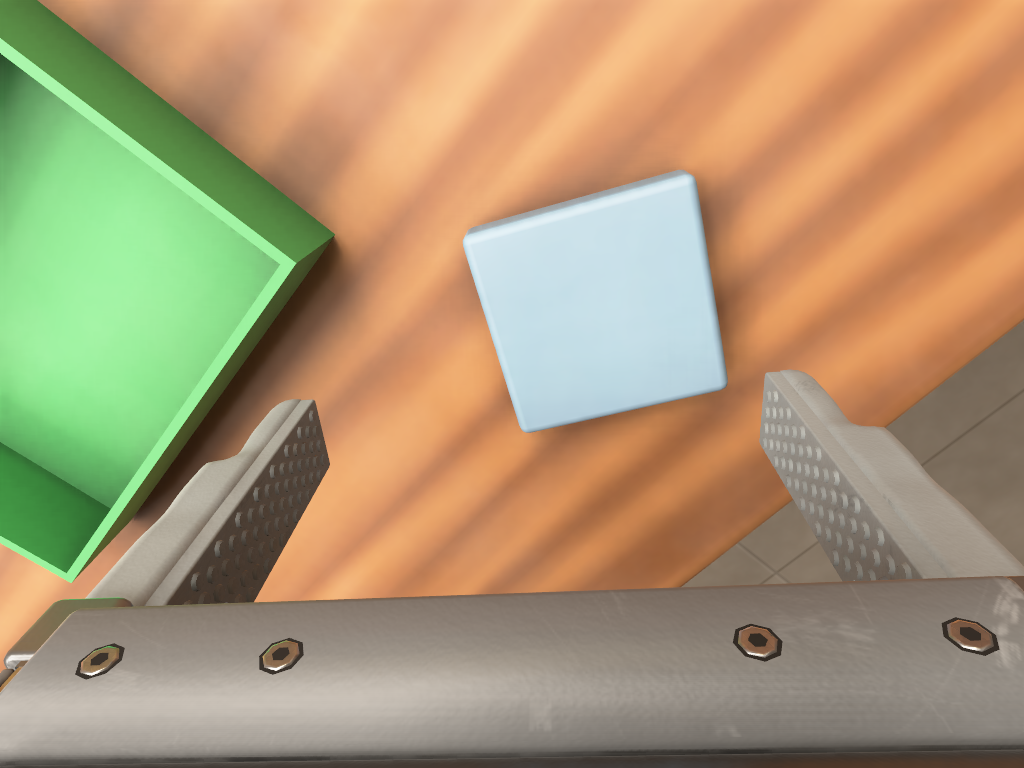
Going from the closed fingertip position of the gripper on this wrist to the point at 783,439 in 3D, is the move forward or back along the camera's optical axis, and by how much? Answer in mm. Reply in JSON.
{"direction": "back", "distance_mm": 19}

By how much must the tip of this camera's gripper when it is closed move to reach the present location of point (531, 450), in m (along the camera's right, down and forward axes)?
(0.001, 0.015, 0.067)

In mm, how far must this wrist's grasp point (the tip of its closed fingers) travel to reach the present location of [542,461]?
71

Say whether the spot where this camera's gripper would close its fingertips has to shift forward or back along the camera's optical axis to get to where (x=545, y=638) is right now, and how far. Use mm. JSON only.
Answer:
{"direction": "back", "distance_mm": 94}

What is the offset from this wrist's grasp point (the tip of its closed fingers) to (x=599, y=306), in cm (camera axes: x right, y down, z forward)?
(2.0, -3.2, 2.9)

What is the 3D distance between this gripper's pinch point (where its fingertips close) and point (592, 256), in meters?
0.054

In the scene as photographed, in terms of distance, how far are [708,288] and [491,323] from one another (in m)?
0.065

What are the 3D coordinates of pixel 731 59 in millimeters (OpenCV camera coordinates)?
(60, -88, 176)

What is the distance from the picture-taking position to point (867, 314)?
0.669 feet

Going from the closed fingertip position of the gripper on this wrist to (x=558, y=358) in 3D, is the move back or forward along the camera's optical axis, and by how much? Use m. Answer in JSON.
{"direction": "forward", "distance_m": 0.036}

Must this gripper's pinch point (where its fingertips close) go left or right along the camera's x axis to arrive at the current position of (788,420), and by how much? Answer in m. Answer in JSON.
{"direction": "right", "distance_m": 0.054}

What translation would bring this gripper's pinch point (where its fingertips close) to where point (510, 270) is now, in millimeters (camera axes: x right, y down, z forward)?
(-7, -42, 25)

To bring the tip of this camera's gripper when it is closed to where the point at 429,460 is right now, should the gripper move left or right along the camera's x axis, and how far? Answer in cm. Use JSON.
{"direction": "left", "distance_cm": 3.6}

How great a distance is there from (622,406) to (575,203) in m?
0.065

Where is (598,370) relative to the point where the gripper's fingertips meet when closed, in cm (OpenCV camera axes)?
(2.1, -1.3, 3.8)

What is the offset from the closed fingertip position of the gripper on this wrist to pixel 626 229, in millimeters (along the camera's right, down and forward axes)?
(26, -53, 19)

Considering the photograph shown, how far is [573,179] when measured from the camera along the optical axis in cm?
19.1

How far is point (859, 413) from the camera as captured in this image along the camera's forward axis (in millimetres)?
218

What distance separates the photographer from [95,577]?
0.872ft

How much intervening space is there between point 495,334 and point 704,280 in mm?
64
